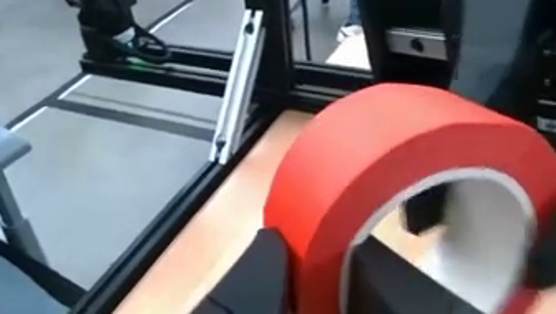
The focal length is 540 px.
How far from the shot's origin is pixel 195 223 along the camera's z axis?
0.45 meters

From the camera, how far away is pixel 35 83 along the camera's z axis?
7.579ft

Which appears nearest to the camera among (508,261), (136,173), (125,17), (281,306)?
(281,306)

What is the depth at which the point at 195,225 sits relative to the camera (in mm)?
446

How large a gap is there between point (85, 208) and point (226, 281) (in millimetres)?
1625

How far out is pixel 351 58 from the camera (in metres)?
0.64

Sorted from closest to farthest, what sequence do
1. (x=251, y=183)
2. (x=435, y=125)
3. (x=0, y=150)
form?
(x=435, y=125) → (x=251, y=183) → (x=0, y=150)

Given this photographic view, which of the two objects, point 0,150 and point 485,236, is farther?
point 0,150

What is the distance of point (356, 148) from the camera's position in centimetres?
9.7

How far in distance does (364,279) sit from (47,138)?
204.8 cm

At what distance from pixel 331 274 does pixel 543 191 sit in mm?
47

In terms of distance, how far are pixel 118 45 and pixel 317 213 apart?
63.0cm

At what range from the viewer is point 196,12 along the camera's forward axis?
2778mm

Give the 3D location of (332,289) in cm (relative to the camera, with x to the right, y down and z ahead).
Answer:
(1.0, 2.3, 9.5)

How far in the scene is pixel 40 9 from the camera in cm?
306.1

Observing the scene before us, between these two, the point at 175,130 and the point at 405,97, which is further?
the point at 175,130

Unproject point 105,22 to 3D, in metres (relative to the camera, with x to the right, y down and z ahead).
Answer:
(-0.208, -0.162, 0.648)

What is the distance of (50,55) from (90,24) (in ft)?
6.84

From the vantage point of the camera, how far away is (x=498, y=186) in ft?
0.35

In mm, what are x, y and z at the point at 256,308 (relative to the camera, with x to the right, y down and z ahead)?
(-3, 20, 71)

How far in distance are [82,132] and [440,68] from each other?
1.92 metres

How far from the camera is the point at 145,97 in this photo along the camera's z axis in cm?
211.4

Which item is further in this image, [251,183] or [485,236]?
[251,183]
